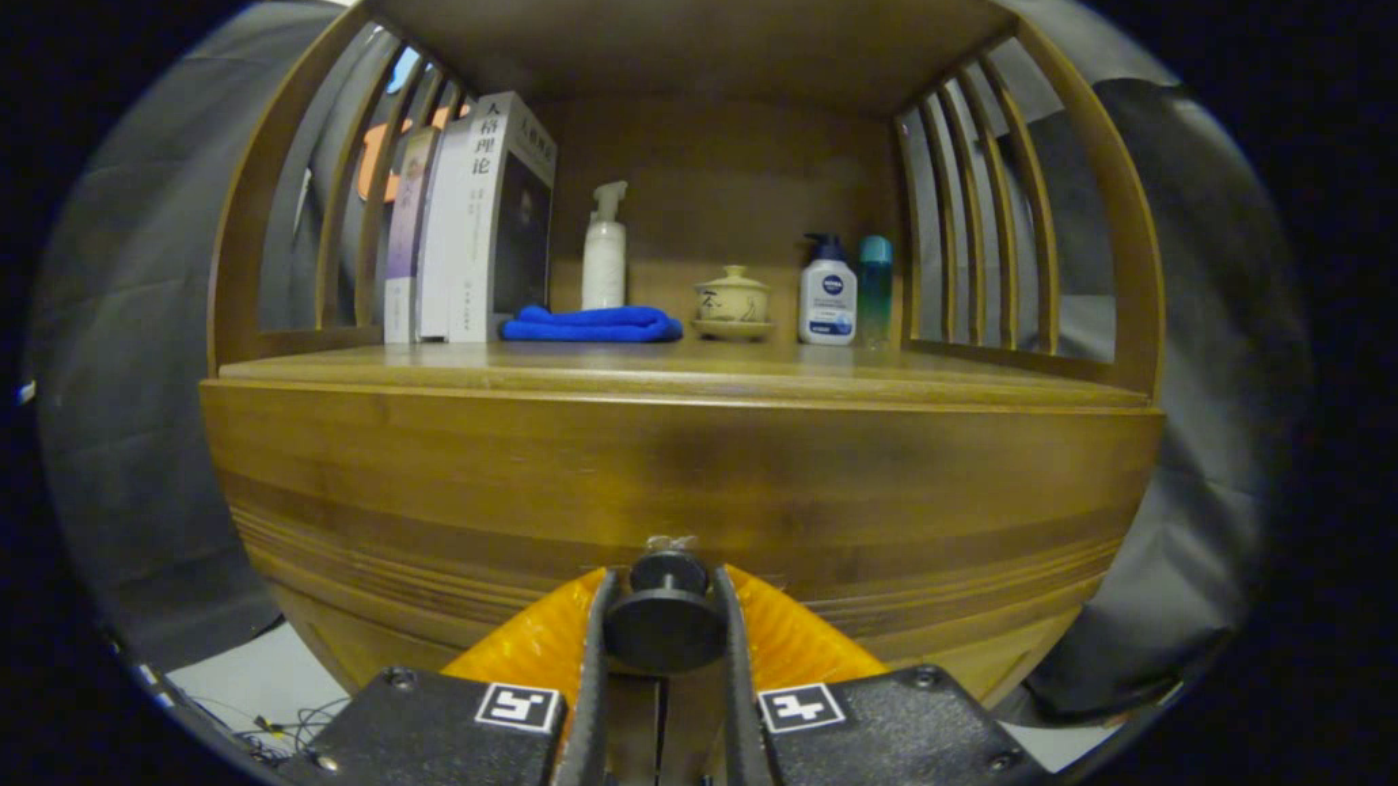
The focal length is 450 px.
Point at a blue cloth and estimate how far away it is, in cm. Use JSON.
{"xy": [629, 325], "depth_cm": 34.4}
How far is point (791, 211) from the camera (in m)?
0.450
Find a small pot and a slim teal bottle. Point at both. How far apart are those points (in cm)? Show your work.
Small pot: at (732, 297), depth ≈ 39.8 cm
Slim teal bottle: at (876, 250), depth ≈ 41.5 cm
Difference across the image ≈ 18.2 cm
Depth difference = 41.5 - 39.8 = 1.7 cm
Straight-line distance = sqrt(difference across the image^2 + depth difference^2) = sqrt(18.2^2 + 1.7^2) = 18.3 cm
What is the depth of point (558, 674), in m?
0.081
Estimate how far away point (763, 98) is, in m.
0.407
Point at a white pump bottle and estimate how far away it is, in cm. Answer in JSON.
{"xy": [604, 236], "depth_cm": 42.4}
